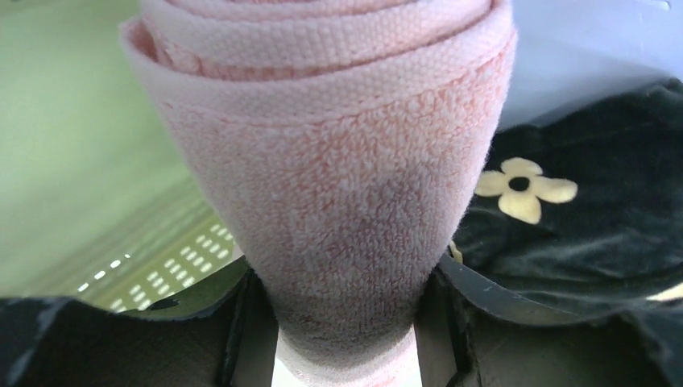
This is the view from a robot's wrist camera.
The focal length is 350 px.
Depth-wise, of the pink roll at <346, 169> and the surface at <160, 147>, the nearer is the pink roll at <346, 169>.
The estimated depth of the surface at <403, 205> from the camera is 7 centimetres.
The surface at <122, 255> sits 27 centimetres from the camera.
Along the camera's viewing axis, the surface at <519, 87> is 47 centimetres out.
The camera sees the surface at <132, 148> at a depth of 27 centimetres.
